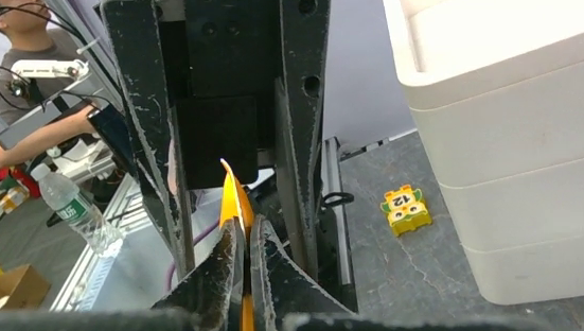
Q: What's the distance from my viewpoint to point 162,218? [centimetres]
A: About 21.3 centimetres from the camera.
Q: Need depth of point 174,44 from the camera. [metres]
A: I'd say 0.204 metres.
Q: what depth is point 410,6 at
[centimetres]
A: Maybe 47.3 centimetres.
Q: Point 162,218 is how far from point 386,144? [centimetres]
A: Somewhere around 59.5 centimetres.
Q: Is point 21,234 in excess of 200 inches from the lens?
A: No.
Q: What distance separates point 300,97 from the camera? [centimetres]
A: Maybe 19.2 centimetres.
